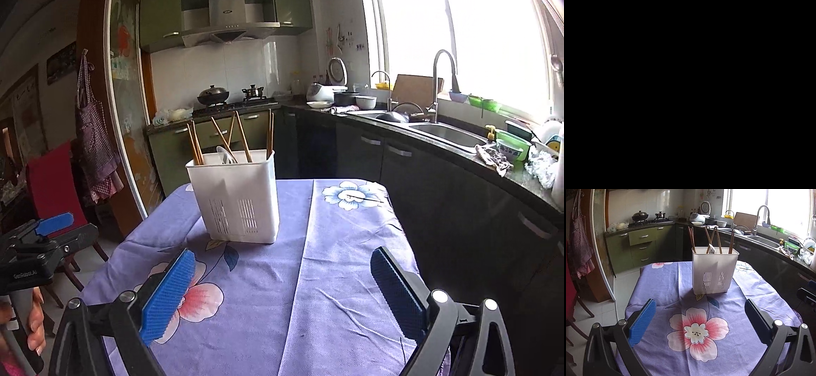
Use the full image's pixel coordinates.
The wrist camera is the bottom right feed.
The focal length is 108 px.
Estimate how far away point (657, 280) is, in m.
0.434
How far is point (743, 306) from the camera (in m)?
0.340
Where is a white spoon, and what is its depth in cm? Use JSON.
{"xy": [712, 248], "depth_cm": 34.0}
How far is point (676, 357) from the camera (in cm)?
18.4
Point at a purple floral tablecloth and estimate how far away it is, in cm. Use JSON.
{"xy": [683, 288], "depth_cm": 40.2}
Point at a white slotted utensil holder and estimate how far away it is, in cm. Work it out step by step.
Pixel: (713, 271)
Edges: (692, 270), (734, 271)
Size in the image = √((734 − 692)² + (271 − 270)²) = 42 px
Actual size ≈ 13.9 cm
Depth = focal length × actual size / size in the image = 108 × 13.9 / 42 = 35.7 cm
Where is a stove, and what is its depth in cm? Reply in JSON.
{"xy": [645, 221], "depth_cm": 170.7}
